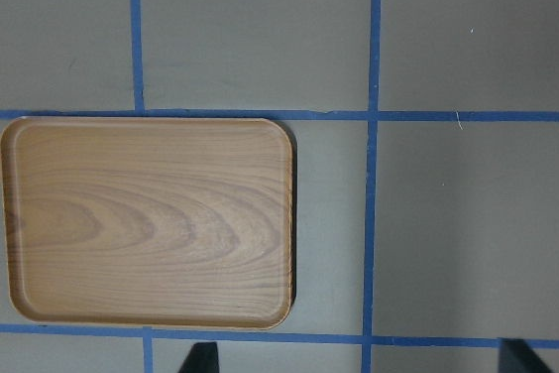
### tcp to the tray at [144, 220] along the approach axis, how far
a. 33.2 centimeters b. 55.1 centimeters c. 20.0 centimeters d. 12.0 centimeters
a

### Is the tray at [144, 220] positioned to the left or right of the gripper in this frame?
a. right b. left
b

